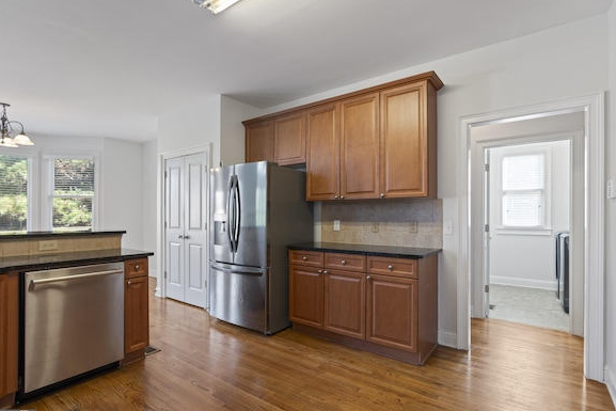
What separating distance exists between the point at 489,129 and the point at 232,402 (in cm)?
378

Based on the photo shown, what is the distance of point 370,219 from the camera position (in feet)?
11.7

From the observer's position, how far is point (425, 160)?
2841 mm

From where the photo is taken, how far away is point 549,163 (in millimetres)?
5283

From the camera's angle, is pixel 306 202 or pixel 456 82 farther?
pixel 306 202

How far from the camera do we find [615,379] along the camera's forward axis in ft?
6.97

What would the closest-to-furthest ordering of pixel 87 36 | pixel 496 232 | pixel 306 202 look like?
pixel 87 36, pixel 306 202, pixel 496 232

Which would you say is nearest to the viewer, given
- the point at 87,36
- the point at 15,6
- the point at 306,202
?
the point at 15,6

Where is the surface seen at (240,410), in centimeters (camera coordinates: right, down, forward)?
(-43, 130, 204)

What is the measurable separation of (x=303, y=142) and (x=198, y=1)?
179 cm

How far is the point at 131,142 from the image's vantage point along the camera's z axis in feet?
22.7

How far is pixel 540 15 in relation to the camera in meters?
2.43

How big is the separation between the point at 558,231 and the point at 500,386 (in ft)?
13.1

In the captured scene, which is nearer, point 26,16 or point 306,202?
point 26,16

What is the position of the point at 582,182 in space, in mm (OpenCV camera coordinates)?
(2802, -240, 3263)

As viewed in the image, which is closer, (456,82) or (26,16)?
(26,16)

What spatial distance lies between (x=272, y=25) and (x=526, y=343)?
12.1ft

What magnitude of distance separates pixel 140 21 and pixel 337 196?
2285mm

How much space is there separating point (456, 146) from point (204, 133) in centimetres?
311

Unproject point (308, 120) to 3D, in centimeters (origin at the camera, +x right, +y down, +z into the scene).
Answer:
(0, -97, 365)

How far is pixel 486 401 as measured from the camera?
2.12 metres

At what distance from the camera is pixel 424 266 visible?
273cm

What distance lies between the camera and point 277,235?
339 cm
